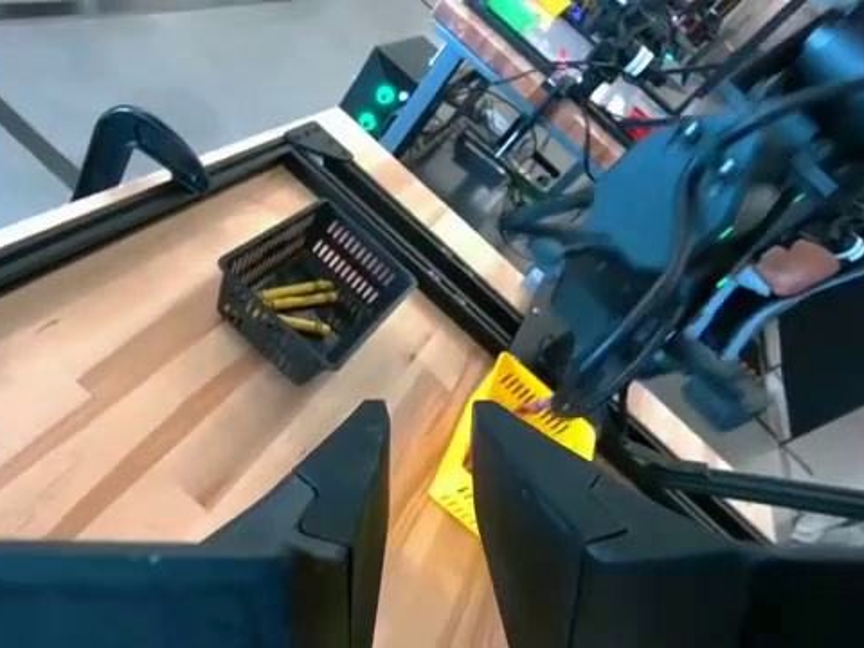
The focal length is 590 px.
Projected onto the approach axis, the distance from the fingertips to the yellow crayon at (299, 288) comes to 379 mm.
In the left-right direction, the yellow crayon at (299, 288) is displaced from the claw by 81 mm to the left.
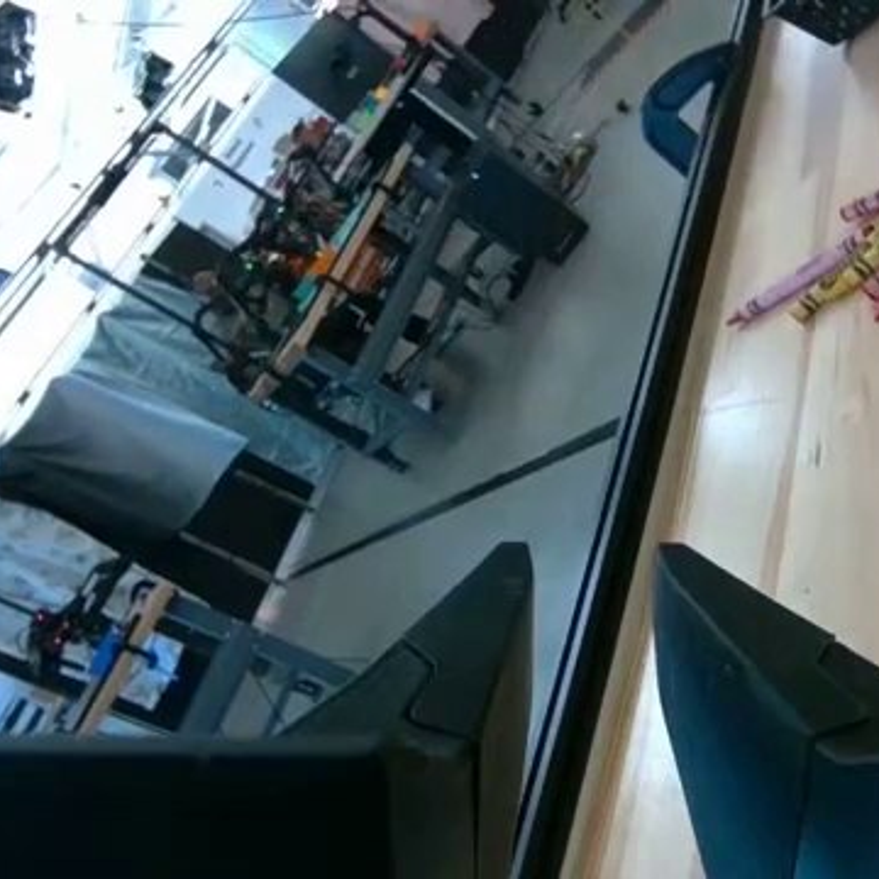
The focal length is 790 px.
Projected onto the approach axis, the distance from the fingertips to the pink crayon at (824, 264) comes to 309 mm.
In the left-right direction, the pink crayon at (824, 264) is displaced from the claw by 138 mm to the right.
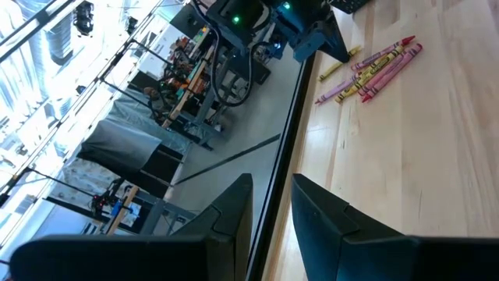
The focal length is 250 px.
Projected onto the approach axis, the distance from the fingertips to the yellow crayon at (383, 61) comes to 267 mm.
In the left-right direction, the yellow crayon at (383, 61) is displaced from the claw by 172 mm to the right.
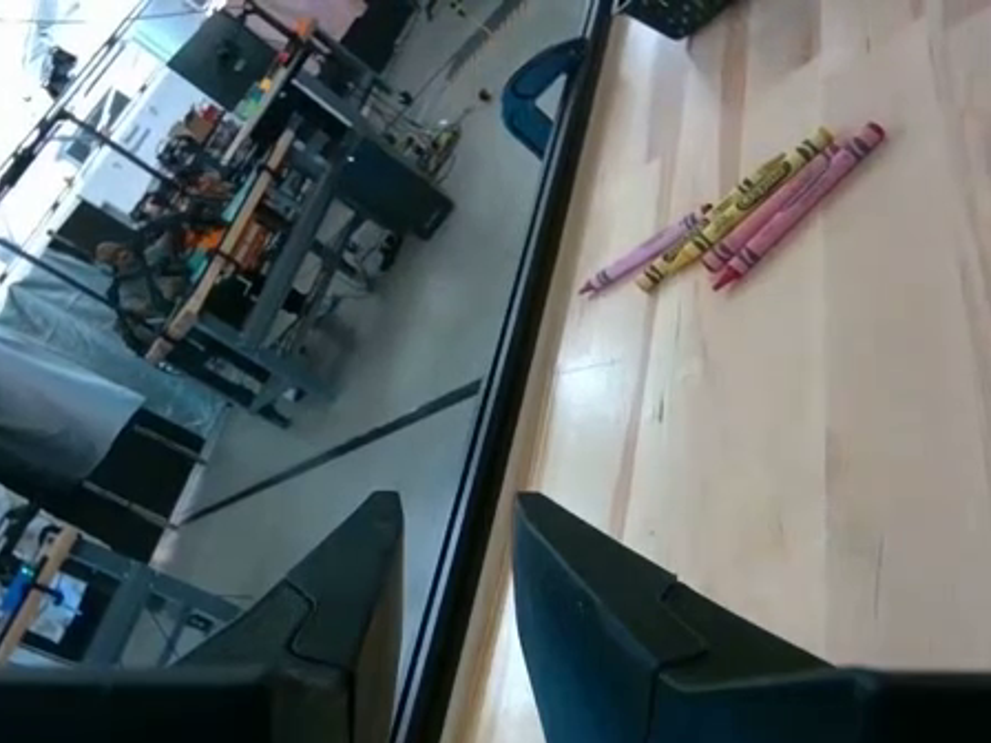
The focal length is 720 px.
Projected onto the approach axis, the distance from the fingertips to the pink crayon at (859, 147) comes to 233 mm.
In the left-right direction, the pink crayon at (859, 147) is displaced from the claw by 190 mm to the right.
